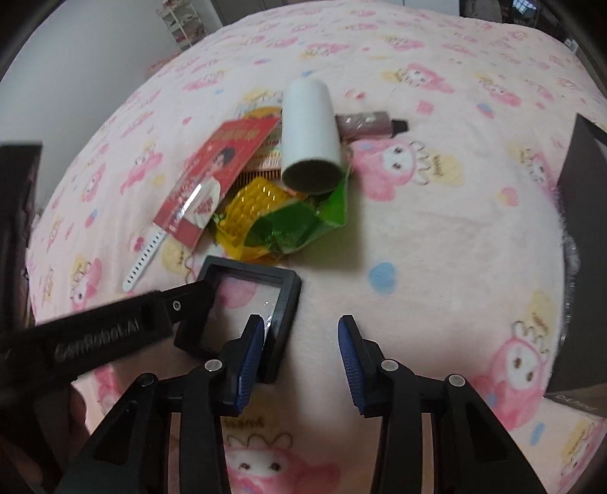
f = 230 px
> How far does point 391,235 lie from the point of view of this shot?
14.1 centimetres
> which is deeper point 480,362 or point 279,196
Point 279,196
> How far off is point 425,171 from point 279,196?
11.4 centimetres
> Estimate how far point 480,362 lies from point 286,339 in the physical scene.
12.0 centimetres
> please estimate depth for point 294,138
14.6 centimetres
